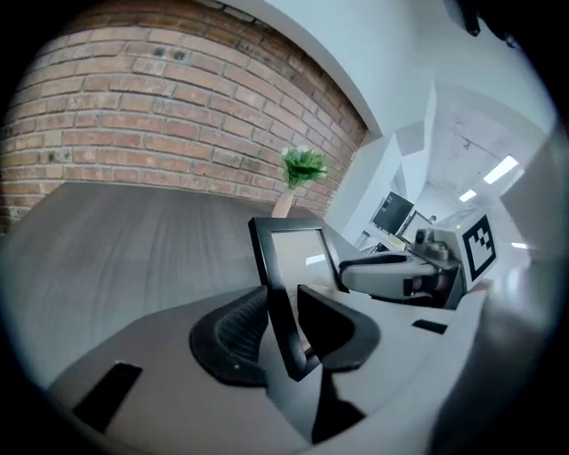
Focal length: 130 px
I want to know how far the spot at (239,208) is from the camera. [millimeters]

498 millimeters from the camera.

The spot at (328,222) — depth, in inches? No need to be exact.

The spot at (328,222) sits about 40 inches away.

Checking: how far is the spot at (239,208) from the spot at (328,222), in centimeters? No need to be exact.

Just about 74 centimeters.

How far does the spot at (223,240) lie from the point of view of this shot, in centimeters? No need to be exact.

Looks like 31 centimeters.

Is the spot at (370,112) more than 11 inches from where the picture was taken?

Yes.

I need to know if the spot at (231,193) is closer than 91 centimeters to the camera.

Yes.

